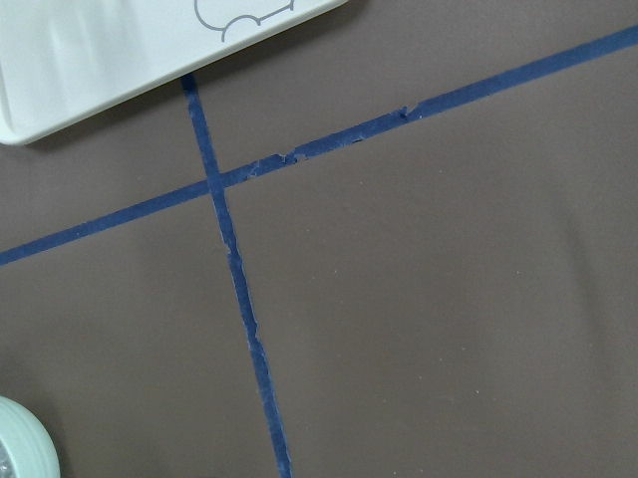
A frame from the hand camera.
- the spot at pixel [387, 200] depth estimate: 27.9 cm
- sensor-to-spot at pixel [459, 260] distance: 26.7 cm
- depth to the spot at pixel [336, 408]: 28.3 cm
- lens-to-spot at pixel [80, 378] distance: 33.3 cm
- depth reading for the spot at pixel [347, 90]: 28.7 cm
- distance camera to the spot at pixel [356, 279]: 28.3 cm
- the spot at pixel [80, 378]–the spot at pixel [254, 277] distance: 15.5 cm
- the spot at pixel [254, 277] depth (from camera): 30.0 cm
